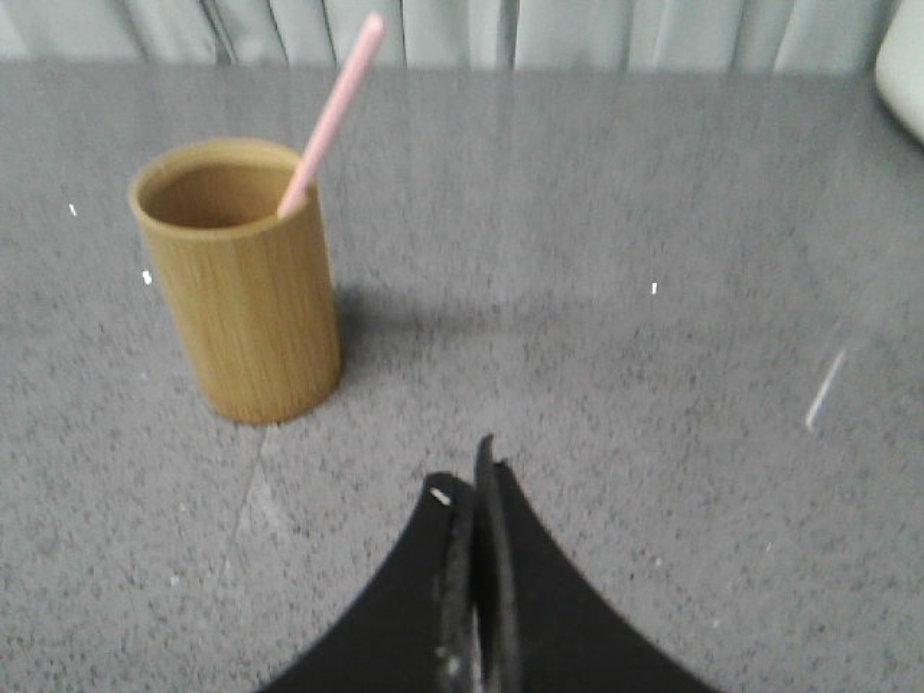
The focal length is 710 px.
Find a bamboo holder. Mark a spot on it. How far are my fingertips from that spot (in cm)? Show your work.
Where the fingertips would meet: pixel (475, 524), depth ≈ 11.7 cm
Bamboo holder: pixel (241, 270), depth ≈ 31.3 cm
Forward = object depth − fingertip depth = 31.3 − 11.7 = 19.6 cm
Right of the fingertips ≈ -9.8 cm
Down from the fingertips ≈ -5.8 cm
Distance = √(forward² + right² + down²) = √(19.6² + (-9.8)² + (-5.8)²) = 22.7 cm
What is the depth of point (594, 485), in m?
0.361
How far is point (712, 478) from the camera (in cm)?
36.4
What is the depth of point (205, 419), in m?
0.391
